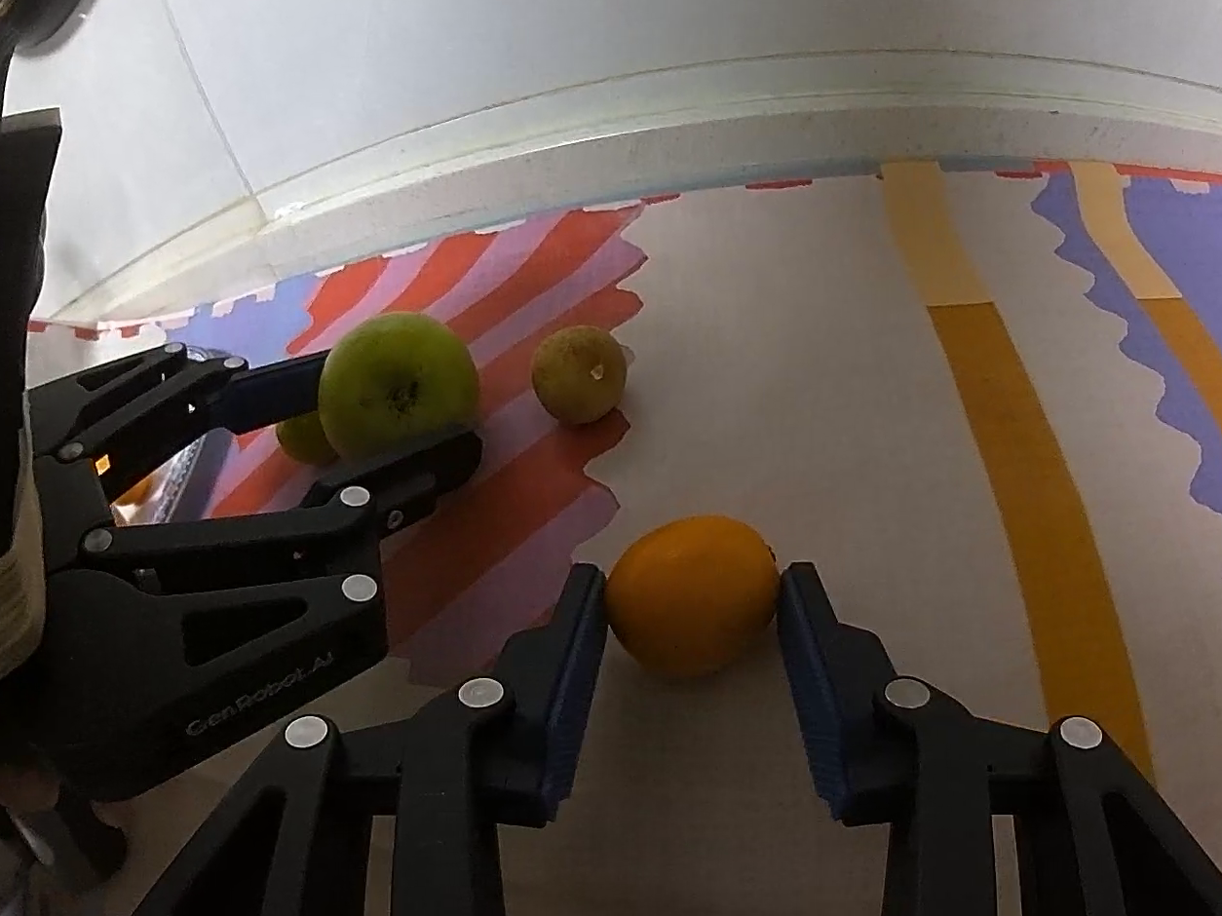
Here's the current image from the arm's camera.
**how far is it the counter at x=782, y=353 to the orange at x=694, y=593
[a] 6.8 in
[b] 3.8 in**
b

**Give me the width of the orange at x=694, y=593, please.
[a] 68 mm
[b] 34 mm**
b

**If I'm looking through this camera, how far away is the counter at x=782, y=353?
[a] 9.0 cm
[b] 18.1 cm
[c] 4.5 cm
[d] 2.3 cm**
b

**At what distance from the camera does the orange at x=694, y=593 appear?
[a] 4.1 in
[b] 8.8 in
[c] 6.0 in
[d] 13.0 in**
a

